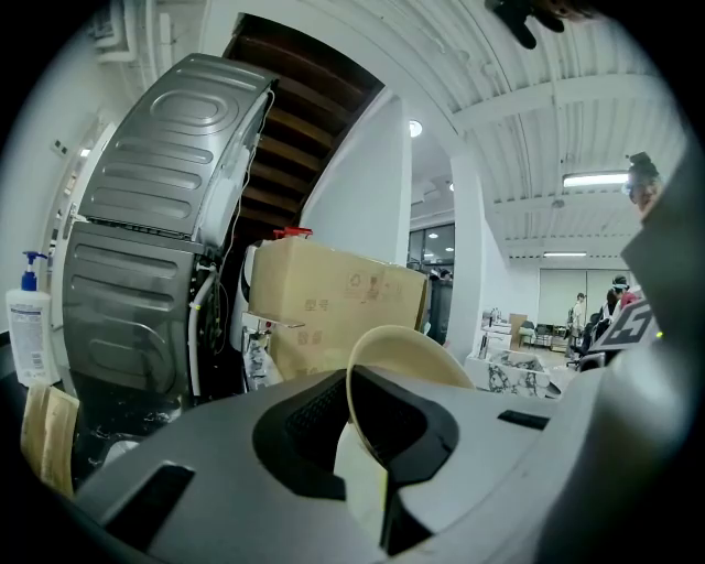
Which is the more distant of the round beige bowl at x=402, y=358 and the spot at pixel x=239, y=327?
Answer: The farther one is the spot at pixel x=239, y=327.
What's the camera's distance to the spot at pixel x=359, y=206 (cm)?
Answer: Around 110.7cm.
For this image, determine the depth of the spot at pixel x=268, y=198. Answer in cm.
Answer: The spot at pixel x=268, y=198 sits about 154.1cm away.
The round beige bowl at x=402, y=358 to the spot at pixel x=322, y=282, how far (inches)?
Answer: Close to 9.6in.
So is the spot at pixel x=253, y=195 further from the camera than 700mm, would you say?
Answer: yes
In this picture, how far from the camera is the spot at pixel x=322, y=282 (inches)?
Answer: 13.7in, roughly.
